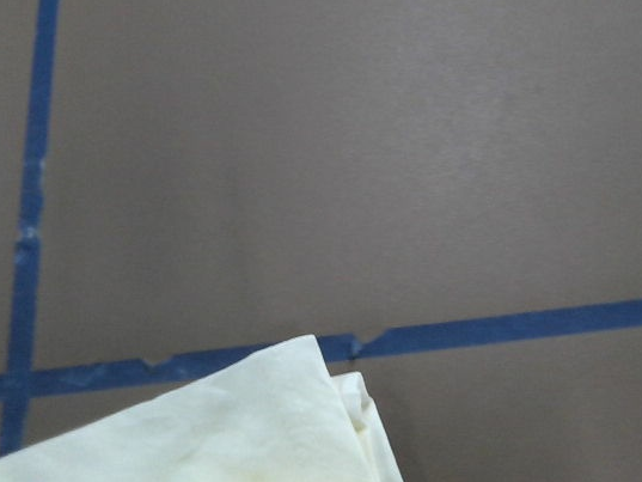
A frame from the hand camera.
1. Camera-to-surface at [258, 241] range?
About 0.222 metres
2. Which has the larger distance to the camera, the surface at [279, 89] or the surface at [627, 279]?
The surface at [279, 89]
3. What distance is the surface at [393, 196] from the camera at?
About 0.225 metres
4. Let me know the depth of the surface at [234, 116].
About 0.243 metres
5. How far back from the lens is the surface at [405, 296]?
About 0.210 metres
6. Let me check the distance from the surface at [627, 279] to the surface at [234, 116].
About 0.172 metres
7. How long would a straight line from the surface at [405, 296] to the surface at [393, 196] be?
About 0.042 metres
